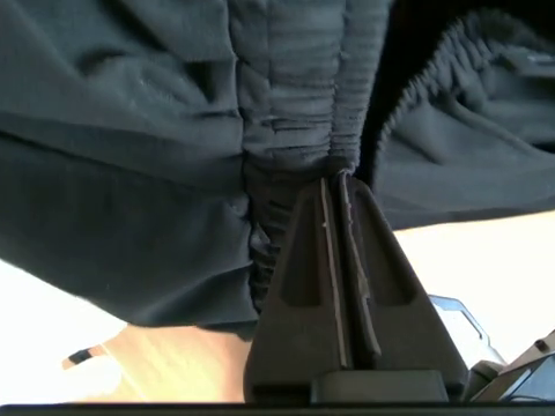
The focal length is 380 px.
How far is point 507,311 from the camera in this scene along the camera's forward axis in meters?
1.25

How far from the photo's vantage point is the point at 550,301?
125.2 cm

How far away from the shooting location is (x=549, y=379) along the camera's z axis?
1.146ft

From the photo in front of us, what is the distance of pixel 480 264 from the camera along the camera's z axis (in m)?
1.29

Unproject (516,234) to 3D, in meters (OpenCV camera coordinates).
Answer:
(0.876, 0.095, 1.313)

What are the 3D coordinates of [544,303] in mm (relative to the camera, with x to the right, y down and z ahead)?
(941, 337, 1252)

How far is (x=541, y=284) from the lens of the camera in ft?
4.16

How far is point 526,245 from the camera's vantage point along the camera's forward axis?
1.30 m

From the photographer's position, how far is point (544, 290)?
4.137ft

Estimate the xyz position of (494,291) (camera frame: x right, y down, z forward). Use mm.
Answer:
(764, 296, 1266)

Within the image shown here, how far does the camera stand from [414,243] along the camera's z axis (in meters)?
1.31

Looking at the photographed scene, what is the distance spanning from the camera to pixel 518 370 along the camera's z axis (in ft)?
1.19
